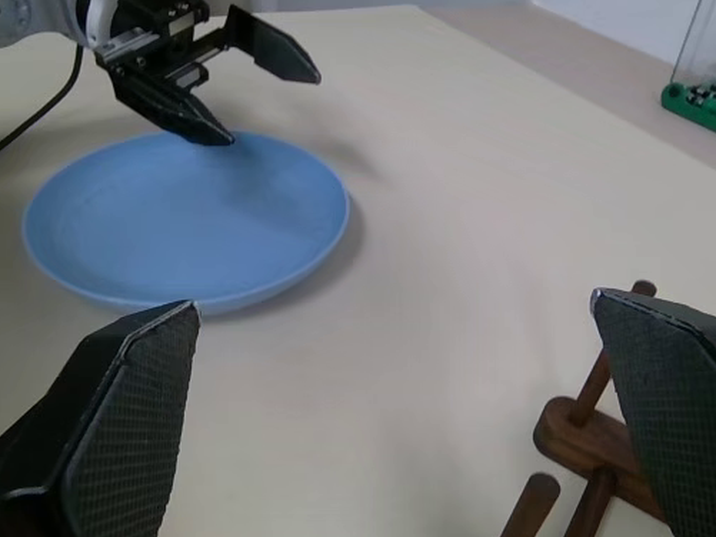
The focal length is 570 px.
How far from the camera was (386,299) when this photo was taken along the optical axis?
1.089ft

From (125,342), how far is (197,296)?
239mm

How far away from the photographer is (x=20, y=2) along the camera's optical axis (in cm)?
32.9

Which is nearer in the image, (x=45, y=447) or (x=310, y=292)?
(x=45, y=447)

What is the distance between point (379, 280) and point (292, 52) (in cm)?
17.1

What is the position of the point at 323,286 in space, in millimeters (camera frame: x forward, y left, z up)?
(338, 21, -11)

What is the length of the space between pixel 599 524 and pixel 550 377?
8.0cm

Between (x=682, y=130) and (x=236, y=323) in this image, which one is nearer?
(x=236, y=323)

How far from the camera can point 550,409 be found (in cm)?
26.4

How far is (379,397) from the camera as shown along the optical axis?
0.28 m

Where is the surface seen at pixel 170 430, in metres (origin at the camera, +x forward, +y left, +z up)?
(0.083, 0.028, -0.024)

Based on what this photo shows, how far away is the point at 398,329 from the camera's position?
1.025 ft

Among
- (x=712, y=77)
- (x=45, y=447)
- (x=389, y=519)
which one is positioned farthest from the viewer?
(x=712, y=77)

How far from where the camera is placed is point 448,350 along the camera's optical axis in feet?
0.99

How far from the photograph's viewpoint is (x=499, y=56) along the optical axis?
2.426 ft

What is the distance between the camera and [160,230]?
35.4 cm

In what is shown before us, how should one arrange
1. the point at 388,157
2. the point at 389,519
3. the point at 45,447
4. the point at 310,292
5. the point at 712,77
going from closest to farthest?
the point at 45,447
the point at 389,519
the point at 310,292
the point at 388,157
the point at 712,77

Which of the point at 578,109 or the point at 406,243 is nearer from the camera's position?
the point at 406,243

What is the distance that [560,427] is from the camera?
0.839 ft

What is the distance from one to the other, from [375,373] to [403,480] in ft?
0.20

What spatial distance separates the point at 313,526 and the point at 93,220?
24.0 centimetres

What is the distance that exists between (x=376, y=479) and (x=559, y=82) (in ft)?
1.90

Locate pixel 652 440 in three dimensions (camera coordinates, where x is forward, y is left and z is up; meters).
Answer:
(0.084, -0.044, -0.026)
